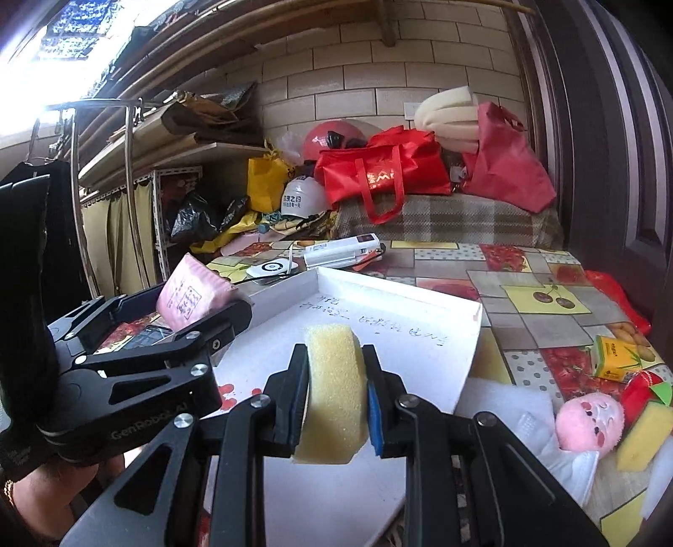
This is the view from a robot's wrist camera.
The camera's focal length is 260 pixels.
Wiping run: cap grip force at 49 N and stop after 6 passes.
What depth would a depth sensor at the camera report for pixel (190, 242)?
42.1 inches
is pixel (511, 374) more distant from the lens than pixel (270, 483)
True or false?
true
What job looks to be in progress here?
Someone seems to be using a hand-held gripper to wipe writing off a white tray with a sponge.
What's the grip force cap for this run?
The grip force cap is 49 N.
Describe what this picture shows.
Black gripper jaws hold a pale yellow sponge over a white tray with handwriting on it, on a table with a patchwork-patterned cover, with red bags, a yellow bag and helmets in the background.
